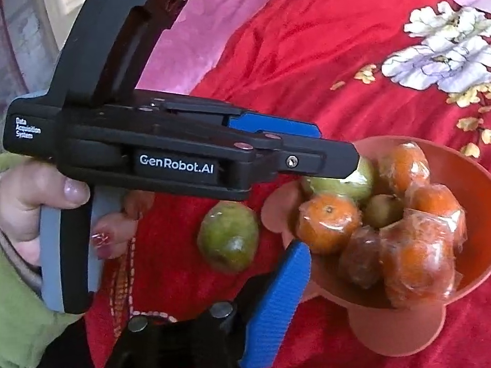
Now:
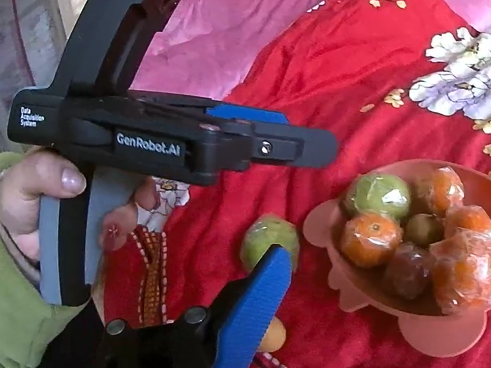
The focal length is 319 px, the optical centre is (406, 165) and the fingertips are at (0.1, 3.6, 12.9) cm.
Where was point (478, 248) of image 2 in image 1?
[430, 234]
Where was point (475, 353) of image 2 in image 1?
[432, 352]
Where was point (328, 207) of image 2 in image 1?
[286, 189]
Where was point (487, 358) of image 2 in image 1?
[448, 358]
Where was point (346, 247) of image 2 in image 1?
[300, 232]
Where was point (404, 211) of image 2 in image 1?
[364, 191]
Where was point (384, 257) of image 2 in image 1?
[338, 242]
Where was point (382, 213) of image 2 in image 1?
[338, 195]
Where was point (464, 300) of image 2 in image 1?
[414, 293]
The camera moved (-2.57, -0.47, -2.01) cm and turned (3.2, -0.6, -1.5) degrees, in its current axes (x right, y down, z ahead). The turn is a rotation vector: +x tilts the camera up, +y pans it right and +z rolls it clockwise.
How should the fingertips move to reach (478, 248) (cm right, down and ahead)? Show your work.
Same point in image 1: (430, 234)
Lens distortion: too large to triangulate
Estimated depth ≈ 15.2 cm
Right of the camera ≈ 3.6 cm
Down from the camera ≈ 4.2 cm
From the fingertips = (right, down, depth) - fingertips = (3.6, 4.2, 15.2) - (0.1, 3.6, 12.9) = (3.5, 0.6, 2.3) cm
Between the fingers? no
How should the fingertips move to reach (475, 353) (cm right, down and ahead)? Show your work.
Same point in image 1: (432, 352)
Lens distortion: too large to triangulate
Estimated depth ≈ 15.0 cm
Right of the camera ≈ 3.8 cm
Down from the camera ≈ 10.4 cm
From the fingertips = (right, down, depth) - fingertips = (3.8, 10.4, 15.0) - (0.1, 3.6, 12.9) = (3.7, 6.8, 2.1) cm
Between the fingers? no
